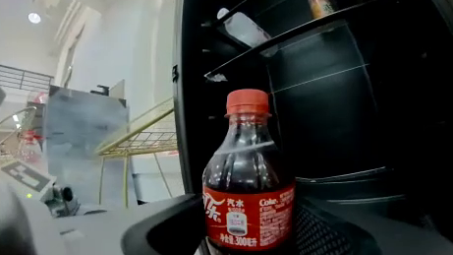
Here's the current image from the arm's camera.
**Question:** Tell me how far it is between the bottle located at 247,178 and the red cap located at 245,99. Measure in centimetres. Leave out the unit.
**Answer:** 4.7

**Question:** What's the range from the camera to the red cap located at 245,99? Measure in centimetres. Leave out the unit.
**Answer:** 9.1

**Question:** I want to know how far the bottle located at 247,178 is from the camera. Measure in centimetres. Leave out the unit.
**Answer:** 7.3

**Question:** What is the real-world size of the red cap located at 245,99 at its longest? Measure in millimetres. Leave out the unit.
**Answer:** 26

